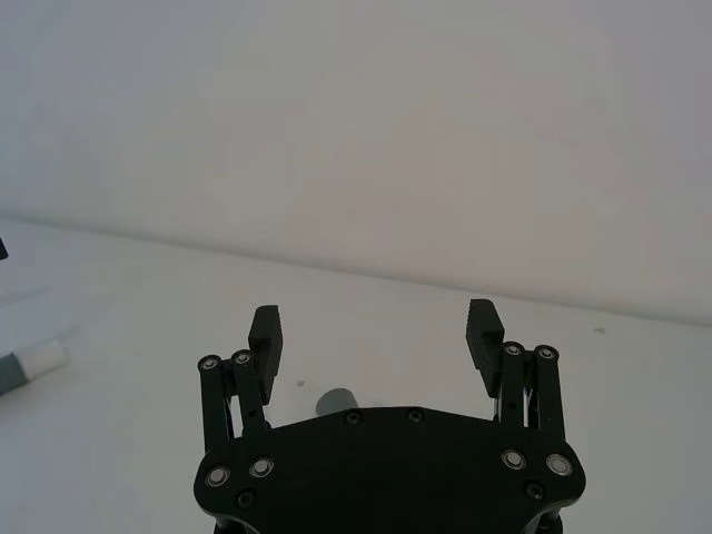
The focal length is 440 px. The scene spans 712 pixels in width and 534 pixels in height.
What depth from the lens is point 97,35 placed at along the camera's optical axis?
44.5cm

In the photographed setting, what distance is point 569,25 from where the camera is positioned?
0.339m

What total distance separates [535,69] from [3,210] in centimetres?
70.4

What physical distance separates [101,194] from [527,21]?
0.516 meters

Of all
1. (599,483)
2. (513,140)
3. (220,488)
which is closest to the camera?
(220,488)

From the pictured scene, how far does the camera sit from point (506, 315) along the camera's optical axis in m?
0.413

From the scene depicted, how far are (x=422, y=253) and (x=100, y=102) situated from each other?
1.288 feet

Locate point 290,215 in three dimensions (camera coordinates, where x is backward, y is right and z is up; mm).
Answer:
(-490, -75, 58)

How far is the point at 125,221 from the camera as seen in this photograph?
0.564m

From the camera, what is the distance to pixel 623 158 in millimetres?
361

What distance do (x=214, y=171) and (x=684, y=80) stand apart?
0.441 m

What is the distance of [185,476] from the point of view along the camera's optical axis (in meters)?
0.265

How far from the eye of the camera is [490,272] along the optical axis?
449 mm

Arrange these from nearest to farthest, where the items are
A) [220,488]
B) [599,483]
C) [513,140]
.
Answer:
[220,488] → [599,483] → [513,140]

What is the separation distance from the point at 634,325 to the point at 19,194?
2.492 feet

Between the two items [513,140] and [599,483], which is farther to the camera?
[513,140]

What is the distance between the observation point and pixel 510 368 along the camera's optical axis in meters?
0.144

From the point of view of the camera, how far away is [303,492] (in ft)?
0.318

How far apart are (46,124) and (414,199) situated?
444 millimetres

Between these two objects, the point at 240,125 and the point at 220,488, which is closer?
the point at 220,488

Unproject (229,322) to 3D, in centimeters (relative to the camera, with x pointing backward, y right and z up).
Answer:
(-38.7, -11.4, -4.9)

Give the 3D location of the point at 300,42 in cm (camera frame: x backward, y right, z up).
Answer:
(-40.5, -5.3, 20.9)

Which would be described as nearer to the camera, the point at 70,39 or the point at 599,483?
the point at 599,483
